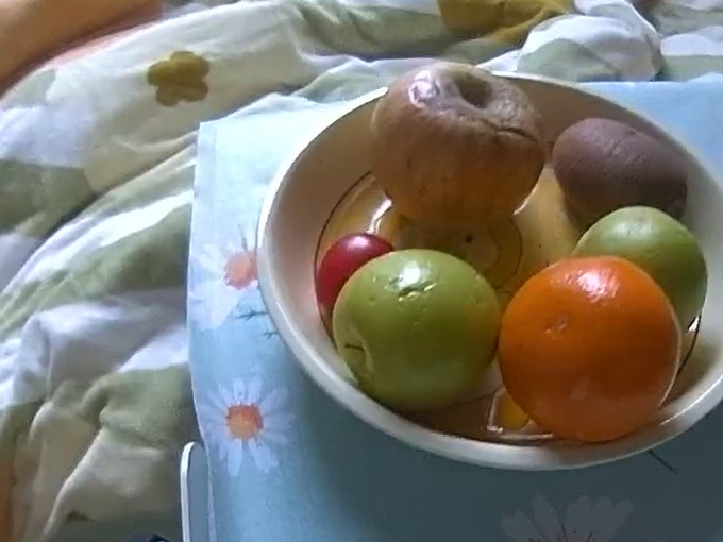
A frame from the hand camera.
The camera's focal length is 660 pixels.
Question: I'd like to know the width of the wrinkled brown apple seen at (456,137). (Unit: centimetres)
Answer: I'd put it at 6.8 cm.

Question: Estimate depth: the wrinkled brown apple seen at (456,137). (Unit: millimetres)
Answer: Roughly 227 mm from the viewpoint.

